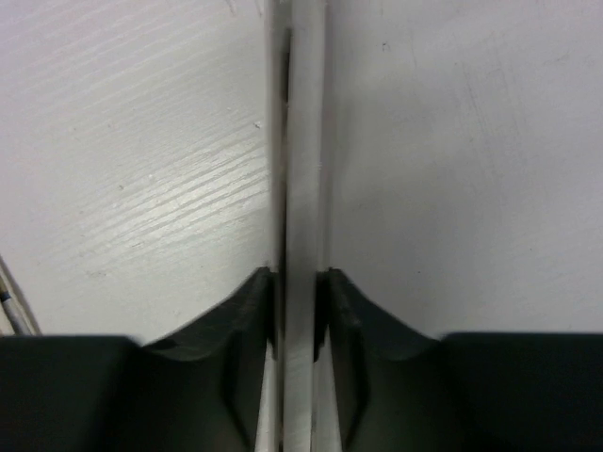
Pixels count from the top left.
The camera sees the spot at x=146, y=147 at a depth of 0.142 meters.
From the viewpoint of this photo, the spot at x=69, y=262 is 0.150 meters away.
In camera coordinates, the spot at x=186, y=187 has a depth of 0.145 meters.
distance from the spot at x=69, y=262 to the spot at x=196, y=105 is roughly 0.082 meters
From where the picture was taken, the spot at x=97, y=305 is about 0.153 meters away.
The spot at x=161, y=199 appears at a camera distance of 0.145 meters.
